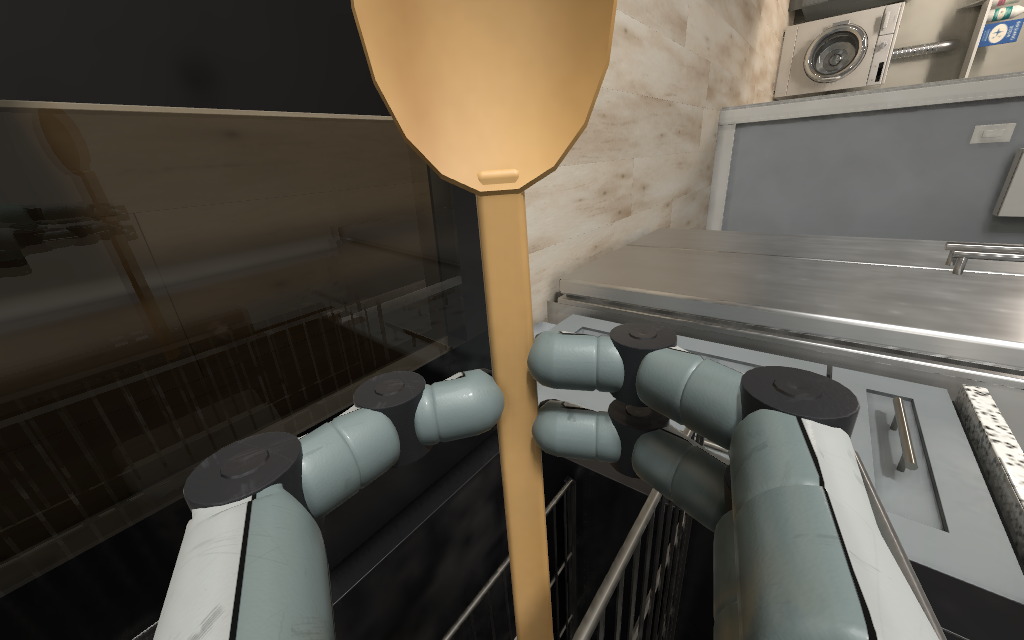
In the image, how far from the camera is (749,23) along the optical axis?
8.633ft

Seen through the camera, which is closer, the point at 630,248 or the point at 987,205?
the point at 630,248

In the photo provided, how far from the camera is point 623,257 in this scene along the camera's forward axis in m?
1.342

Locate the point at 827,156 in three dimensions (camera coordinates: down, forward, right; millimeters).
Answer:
(-938, 2225, 1810)

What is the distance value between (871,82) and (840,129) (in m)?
2.265

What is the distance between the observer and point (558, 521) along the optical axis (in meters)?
0.640

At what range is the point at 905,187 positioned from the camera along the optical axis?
2079 mm

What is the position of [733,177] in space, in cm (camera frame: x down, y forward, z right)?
(-93.2, 253.6, 144.8)

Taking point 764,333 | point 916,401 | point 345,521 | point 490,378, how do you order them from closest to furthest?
1. point 490,378
2. point 345,521
3. point 916,401
4. point 764,333

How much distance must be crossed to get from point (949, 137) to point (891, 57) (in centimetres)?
242.3

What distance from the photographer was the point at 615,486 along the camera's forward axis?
535mm

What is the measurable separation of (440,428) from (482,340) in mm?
456

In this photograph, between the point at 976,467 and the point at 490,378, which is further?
the point at 976,467

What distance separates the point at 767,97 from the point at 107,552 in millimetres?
5000

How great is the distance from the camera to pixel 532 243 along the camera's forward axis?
1100 millimetres

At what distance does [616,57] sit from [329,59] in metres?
1.268

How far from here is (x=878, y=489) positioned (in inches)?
20.22

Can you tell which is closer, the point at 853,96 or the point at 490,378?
the point at 490,378

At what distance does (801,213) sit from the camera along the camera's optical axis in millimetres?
2385

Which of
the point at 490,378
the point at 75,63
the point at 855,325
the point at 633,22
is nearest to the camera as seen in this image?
the point at 490,378

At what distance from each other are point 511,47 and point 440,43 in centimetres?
1.5

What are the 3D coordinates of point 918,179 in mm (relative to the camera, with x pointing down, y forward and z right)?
(-739, 2041, 2138)

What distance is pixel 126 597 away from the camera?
28.6 centimetres
